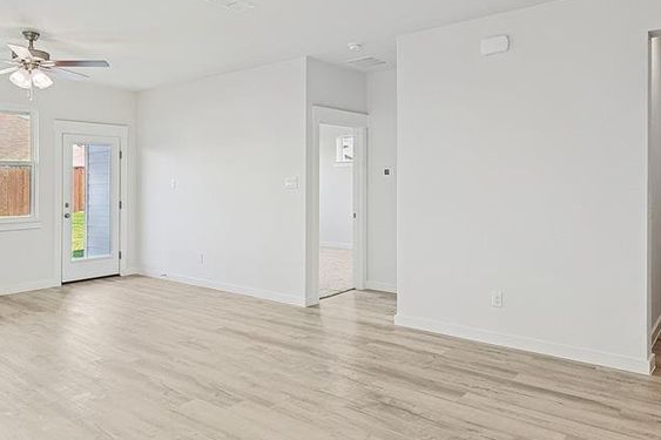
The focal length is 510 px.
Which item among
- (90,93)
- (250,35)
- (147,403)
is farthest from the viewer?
(90,93)

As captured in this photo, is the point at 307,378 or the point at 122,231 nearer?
the point at 307,378

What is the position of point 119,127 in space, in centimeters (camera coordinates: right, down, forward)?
(-316, -140, 765)

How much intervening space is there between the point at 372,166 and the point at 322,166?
186 inches

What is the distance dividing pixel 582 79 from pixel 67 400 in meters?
4.26

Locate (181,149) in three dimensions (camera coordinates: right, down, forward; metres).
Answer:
(-2.09, -1.00, 7.18)

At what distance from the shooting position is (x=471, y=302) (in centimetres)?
450

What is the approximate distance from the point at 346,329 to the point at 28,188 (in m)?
4.77

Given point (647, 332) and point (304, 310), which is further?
point (304, 310)

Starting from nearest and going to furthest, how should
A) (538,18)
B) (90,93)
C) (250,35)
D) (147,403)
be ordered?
(147,403), (538,18), (250,35), (90,93)

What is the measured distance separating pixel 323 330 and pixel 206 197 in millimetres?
2890

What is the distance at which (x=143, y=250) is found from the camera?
310 inches

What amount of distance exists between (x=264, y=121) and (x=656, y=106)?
161 inches

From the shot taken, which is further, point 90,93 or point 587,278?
point 90,93

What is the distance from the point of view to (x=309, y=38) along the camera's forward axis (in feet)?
16.1

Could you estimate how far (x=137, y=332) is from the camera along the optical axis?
4.88 metres

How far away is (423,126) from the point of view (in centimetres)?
472

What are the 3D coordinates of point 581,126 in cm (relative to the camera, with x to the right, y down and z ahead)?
(192, -72, 384)

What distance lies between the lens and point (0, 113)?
6529mm

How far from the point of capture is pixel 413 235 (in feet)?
15.9

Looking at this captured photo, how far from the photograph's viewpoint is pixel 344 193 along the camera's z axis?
10.9m

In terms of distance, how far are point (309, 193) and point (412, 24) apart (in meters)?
2.16

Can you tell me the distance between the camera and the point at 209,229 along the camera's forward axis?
6892 mm
